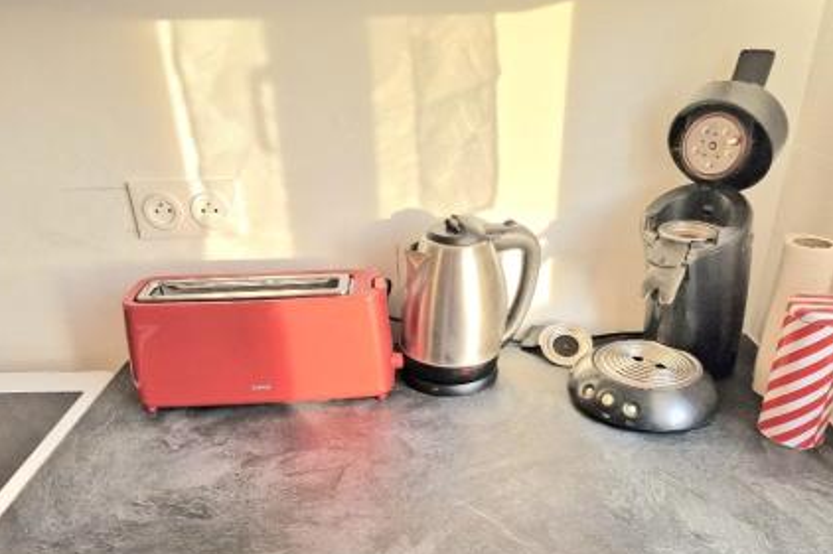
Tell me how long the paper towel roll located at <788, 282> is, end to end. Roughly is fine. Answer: 21 cm
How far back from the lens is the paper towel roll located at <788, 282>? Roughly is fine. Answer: 113 cm
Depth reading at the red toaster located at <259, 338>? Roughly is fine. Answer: 113 cm
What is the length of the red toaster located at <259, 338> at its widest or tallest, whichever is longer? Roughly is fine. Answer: 36 cm
